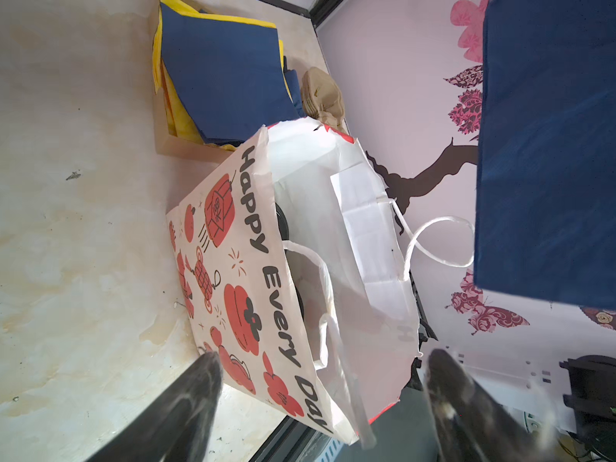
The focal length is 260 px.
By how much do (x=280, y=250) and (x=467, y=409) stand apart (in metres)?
0.11

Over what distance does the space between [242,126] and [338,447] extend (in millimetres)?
551

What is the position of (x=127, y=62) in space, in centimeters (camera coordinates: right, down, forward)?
(-24.5, -21.6, 35.7)

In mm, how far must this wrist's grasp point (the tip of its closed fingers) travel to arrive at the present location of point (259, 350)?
124

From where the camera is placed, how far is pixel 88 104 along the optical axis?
0.32m

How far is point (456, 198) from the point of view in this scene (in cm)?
62.4

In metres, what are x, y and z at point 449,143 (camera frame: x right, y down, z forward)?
(0.341, -0.198, 0.595)

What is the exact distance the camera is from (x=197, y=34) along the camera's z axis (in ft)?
1.24

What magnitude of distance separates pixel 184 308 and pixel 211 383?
30.4 cm

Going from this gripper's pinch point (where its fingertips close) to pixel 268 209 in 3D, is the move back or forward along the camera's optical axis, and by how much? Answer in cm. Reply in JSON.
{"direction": "forward", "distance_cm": 6.6}

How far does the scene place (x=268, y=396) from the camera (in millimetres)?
226

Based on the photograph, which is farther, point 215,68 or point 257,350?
point 215,68

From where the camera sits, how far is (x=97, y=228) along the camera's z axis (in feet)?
1.02

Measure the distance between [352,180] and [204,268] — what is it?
166mm

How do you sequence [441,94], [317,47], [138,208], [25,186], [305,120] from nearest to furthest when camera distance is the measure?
[305,120] → [25,186] → [138,208] → [441,94] → [317,47]

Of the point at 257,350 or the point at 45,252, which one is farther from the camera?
the point at 45,252

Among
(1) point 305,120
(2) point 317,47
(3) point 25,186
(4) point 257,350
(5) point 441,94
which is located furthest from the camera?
(2) point 317,47

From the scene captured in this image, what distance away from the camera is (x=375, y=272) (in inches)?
10.53

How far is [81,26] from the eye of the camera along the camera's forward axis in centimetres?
32.9

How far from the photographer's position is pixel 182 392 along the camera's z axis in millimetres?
75

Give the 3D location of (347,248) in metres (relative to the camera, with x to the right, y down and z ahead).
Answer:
(0.045, 0.017, 0.285)

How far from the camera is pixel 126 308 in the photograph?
0.32 metres

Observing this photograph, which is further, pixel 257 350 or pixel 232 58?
pixel 232 58

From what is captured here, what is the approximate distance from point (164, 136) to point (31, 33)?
16.2cm

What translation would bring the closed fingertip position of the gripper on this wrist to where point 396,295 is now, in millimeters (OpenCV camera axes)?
(86, 14, 164)

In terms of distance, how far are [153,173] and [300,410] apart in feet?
1.07

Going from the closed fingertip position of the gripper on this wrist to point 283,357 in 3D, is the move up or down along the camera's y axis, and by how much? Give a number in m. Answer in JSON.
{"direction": "down", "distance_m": 0.034}
